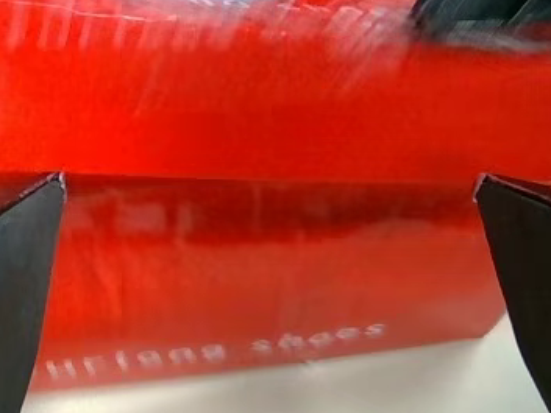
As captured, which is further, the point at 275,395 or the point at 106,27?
the point at 275,395

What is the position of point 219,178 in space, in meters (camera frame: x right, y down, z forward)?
(-0.011, -0.006, 0.120)

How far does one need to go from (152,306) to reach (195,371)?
1.30 inches

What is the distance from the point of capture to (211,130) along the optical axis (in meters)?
0.115

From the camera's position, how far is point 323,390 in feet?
0.560

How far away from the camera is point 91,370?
15.8cm

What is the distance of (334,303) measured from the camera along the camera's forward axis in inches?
6.31

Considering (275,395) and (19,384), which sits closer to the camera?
(19,384)

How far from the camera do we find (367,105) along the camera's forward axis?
0.118 meters

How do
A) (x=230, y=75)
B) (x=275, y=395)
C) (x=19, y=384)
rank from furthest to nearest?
(x=275, y=395) > (x=230, y=75) > (x=19, y=384)

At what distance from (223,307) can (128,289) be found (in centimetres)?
2.5

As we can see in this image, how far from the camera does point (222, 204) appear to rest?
127mm

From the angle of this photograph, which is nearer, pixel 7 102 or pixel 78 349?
pixel 7 102

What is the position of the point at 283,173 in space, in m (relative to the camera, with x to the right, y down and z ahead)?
(0.001, -0.007, 0.122)

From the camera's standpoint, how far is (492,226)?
4.06 inches

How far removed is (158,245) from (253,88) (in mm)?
41

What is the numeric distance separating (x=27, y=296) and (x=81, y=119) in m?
0.038

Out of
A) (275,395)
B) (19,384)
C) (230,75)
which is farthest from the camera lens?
(275,395)

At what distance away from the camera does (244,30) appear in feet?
0.369

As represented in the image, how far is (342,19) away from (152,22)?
0.038 meters

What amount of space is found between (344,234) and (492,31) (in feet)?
0.173

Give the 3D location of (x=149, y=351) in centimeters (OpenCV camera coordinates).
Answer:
(-3.2, 3.7, 15.8)

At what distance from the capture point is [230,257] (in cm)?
13.9
